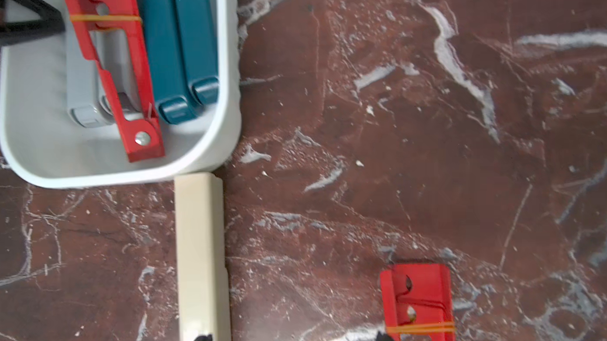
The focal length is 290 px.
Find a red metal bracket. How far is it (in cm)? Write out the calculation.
Pixel: (139, 133)
Edge pixels: (83, 55), (143, 36)
Apparent span = sqrt((143 - 83)**2 + (55 - 36)**2) = 63 px
Real span ~ 4.4 cm
Distance = focal length * real span / apparent span = 290 * 4.4 / 63 = 20.3 cm
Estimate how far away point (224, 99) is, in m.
0.181
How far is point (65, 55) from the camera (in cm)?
24.9
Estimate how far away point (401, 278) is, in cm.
20.9
